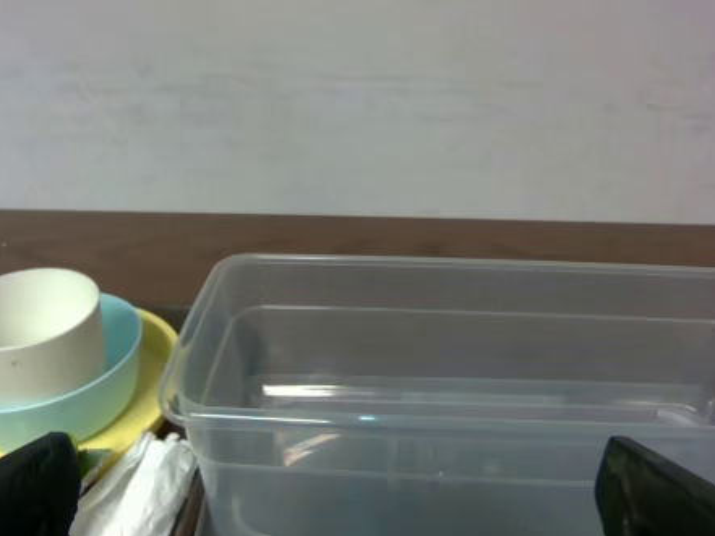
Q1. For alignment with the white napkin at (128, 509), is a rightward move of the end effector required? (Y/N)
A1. N.

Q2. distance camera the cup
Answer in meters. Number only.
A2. 0.306

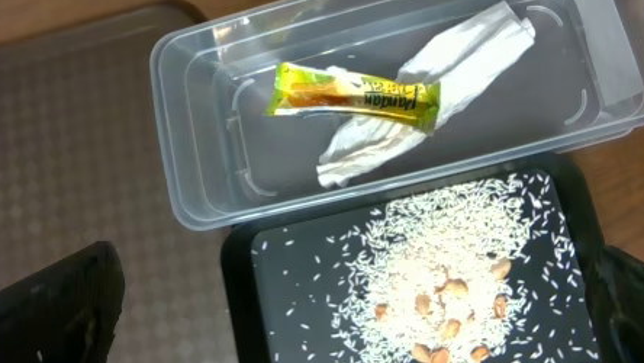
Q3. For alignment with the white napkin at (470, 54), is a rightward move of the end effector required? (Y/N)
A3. Y.

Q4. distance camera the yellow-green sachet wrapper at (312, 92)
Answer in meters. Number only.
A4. 0.371

